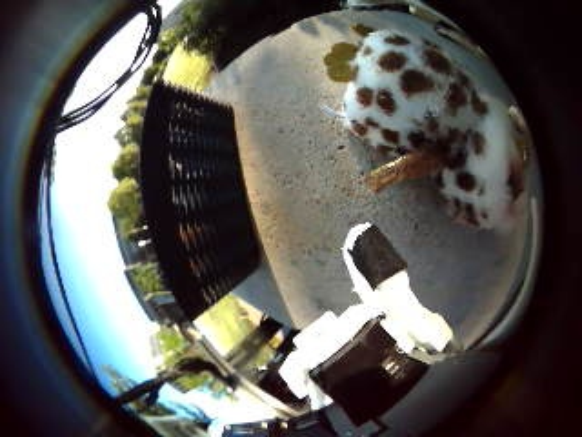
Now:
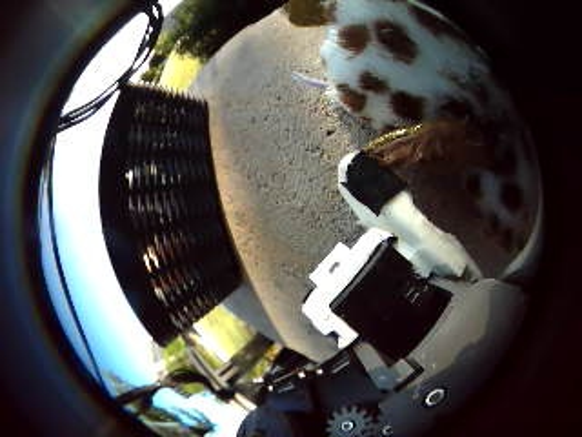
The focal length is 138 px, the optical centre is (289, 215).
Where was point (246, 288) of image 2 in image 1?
[265, 269]
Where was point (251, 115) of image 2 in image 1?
[278, 126]
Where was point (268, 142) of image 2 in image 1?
[293, 150]
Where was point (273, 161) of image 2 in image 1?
[297, 165]
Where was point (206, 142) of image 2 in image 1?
[233, 144]
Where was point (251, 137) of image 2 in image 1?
[278, 144]
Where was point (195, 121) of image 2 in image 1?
[224, 124]
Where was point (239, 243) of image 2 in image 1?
[262, 229]
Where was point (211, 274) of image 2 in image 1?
[238, 255]
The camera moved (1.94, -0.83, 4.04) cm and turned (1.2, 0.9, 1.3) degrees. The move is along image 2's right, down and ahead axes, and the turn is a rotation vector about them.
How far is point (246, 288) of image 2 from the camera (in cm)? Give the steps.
Match in image 1: (265, 269)
Lens distortion: too large to triangulate
Depth by eye ≈ 20.0 cm
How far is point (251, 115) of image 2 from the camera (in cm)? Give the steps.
Match in image 1: (278, 126)
Lens distortion: too large to triangulate
Depth by eye ≈ 11.6 cm
